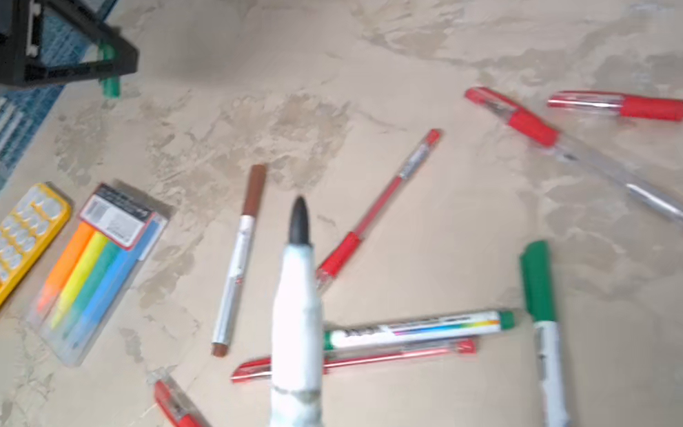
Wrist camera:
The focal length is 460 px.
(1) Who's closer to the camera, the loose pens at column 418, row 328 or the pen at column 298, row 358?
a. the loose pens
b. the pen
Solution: b
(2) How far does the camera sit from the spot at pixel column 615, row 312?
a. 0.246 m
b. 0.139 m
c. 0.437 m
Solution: a
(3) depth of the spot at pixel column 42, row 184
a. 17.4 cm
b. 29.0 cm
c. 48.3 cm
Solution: c
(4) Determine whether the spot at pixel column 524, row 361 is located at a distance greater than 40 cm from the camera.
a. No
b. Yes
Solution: a
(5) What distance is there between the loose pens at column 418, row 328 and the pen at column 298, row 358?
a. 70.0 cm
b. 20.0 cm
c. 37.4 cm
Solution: b
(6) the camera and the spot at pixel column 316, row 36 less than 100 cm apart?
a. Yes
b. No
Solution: a
